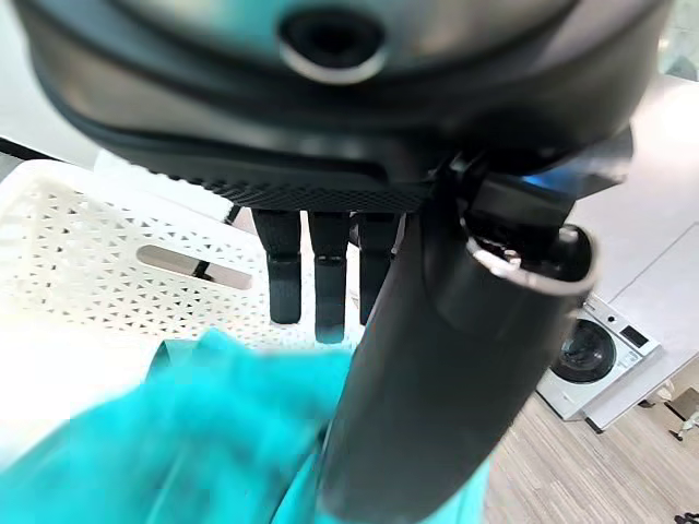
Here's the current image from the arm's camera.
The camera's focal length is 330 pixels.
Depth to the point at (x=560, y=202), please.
Maybe 66mm.
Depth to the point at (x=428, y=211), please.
Maybe 73mm.
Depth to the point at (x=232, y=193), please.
Maybe 82mm.
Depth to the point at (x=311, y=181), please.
Maybe 66mm.
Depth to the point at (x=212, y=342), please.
Maybe 205mm.
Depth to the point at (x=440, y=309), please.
Maybe 69mm.
